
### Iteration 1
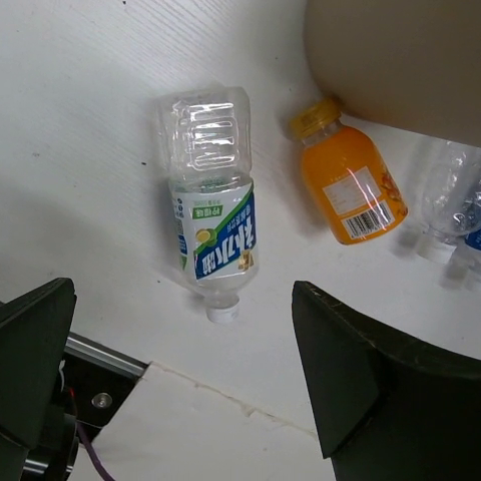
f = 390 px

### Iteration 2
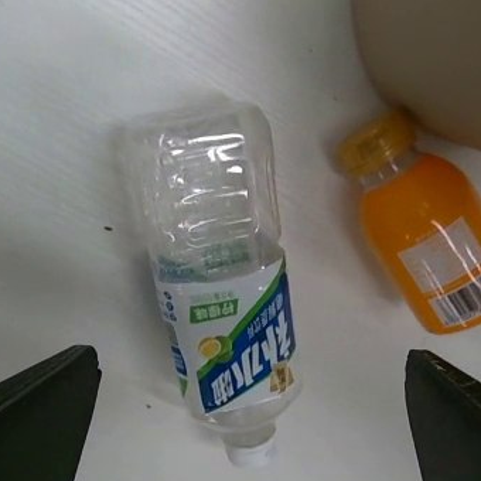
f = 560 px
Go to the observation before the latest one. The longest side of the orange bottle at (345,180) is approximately 11.8 cm.
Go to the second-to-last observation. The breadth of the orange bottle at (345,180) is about 6.2 cm.
